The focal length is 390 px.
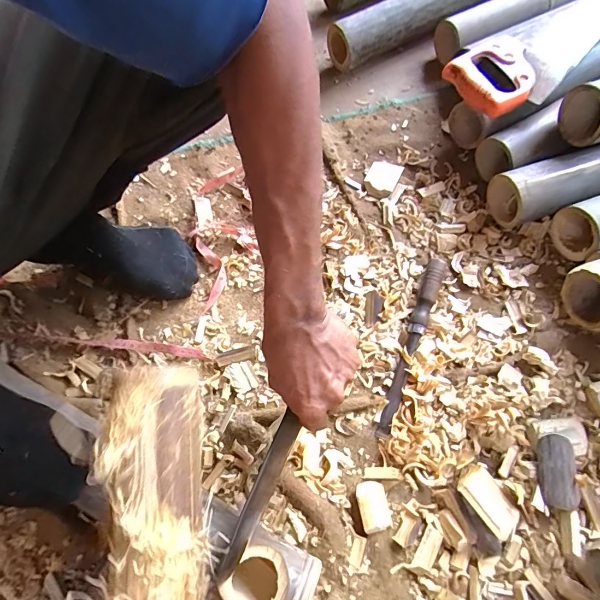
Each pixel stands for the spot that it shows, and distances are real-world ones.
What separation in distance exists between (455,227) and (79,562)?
621mm

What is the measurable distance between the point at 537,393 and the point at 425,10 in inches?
24.85

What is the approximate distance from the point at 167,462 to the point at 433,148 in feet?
1.902

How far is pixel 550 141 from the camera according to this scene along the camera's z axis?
20.64 inches

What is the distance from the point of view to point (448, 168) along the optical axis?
0.590 meters

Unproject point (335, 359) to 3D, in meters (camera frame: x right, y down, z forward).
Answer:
(0.035, 0.057, 0.368)

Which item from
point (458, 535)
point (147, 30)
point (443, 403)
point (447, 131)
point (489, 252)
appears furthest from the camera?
point (447, 131)

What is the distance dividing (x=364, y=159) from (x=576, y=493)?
52.5cm

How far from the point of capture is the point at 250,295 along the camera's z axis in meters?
0.548

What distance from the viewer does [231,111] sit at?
0.318 m

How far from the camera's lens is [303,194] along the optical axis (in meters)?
0.317

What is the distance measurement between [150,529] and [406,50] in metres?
0.792

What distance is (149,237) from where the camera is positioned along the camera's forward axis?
0.564m

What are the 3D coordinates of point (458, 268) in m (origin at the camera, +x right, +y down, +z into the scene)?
(0.225, -0.045, 0.532)

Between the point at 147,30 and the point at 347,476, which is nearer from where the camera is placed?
the point at 147,30

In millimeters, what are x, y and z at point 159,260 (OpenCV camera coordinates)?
(-189, -53, 534)

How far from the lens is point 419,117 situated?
632 millimetres

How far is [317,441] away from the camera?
46.7 cm

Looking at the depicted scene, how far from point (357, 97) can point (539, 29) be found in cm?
29.4

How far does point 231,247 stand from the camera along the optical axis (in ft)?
1.867

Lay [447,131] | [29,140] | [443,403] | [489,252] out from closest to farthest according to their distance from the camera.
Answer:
1. [29,140]
2. [443,403]
3. [489,252]
4. [447,131]

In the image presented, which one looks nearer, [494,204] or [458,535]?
[458,535]

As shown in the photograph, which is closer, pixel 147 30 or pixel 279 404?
pixel 147 30
